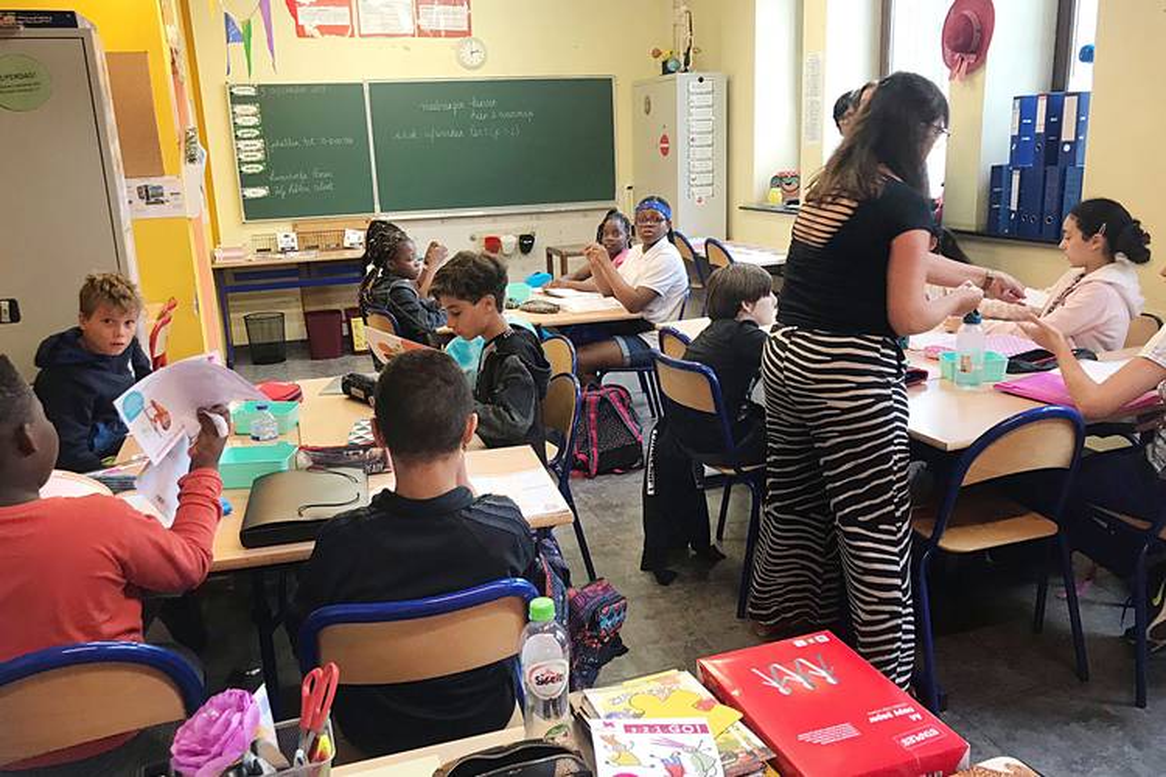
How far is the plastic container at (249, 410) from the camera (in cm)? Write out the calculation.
Opposite edges: (232, 418), (298, 418)
Physical span across the view ≈ 19.3 cm
Apparent span = 298 − 232 = 66 px
Focal length ≈ 890 px
Depth = focal length × physical span / apparent span = 890 × 19.3 / 66 = 260.3 cm
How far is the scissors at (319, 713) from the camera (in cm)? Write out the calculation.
Opposite edges: (320, 666), (314, 764)
Physical span across the view ≈ 10.6 cm
Apparent span = √((320 − 314)² + (764 − 666)²) = 98 px
Depth = focal length × physical span / apparent span = 890 × 10.6 / 98 = 96.3 cm
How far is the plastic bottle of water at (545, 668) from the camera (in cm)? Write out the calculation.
Opposite edges: (545, 596), (544, 739)
Physical span across the view ≈ 18.9 cm
Apparent span = √((545 − 544)² + (739 − 596)²) = 143 px
Depth = focal length × physical span / apparent span = 890 × 18.9 / 143 = 117.6 cm
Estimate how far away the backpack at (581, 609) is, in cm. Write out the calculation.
Opposite edges: (549, 529), (589, 688)
Physical span across the view ≈ 31.8 cm
Apparent span = √((589 − 549)² + (688 − 529)²) = 164 px
Depth = focal length × physical span / apparent span = 890 × 31.8 / 164 = 172.6 cm
